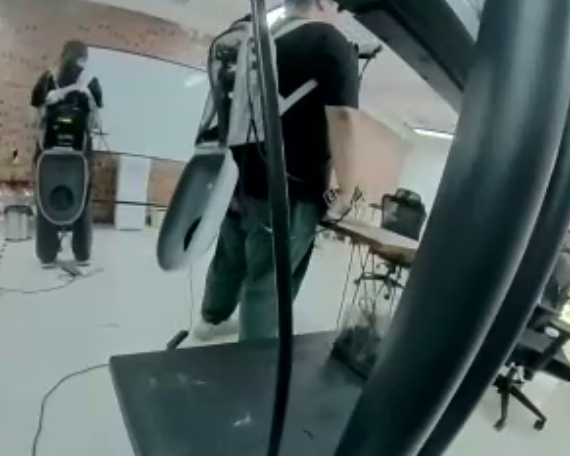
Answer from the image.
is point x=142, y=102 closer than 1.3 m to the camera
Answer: No.
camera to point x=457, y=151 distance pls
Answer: Its depth is about 0.13 m.
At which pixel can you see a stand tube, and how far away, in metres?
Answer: x=465, y=224, 0.12 m
